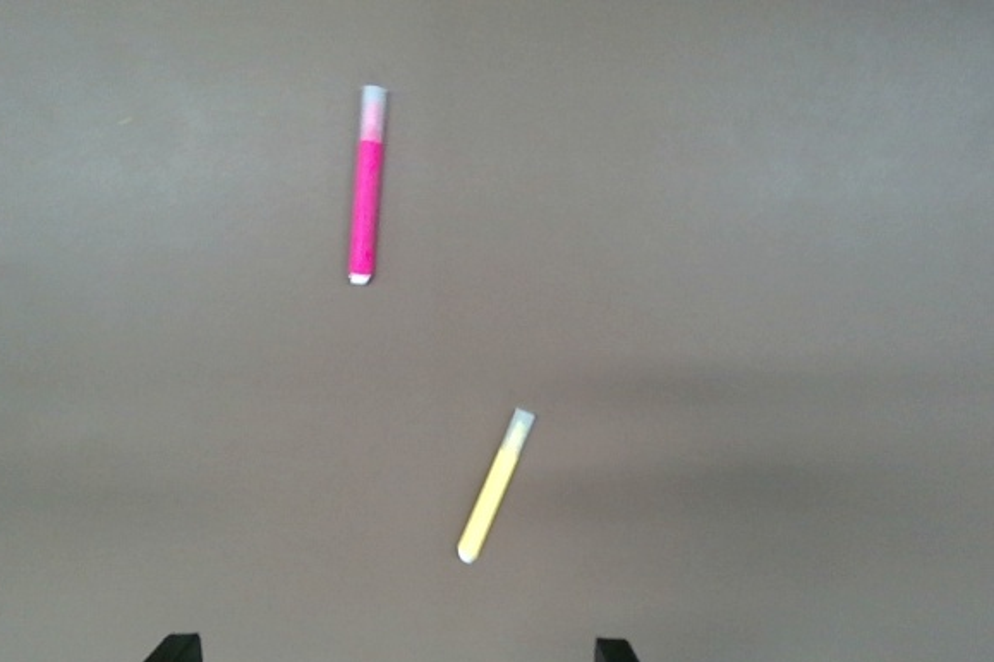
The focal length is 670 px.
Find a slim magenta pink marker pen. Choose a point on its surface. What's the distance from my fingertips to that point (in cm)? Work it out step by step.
Where the fingertips would meet: at (405, 655), depth ≈ 16.4 cm
Slim magenta pink marker pen: at (373, 98), depth ≈ 45.1 cm
Ahead = object depth - fingertip depth = 45.1 - 16.4 = 28.7 cm
Right of the fingertips ≈ -4.1 cm
Down from the fingertips ≈ -27.5 cm
Distance = sqrt(ahead^2 + right^2 + down^2) = sqrt(28.7^2 + (-4.1)^2 + (-27.5)^2) = 40.0 cm
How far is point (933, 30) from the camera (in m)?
0.44
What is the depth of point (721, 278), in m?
0.48
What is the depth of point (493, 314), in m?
0.49
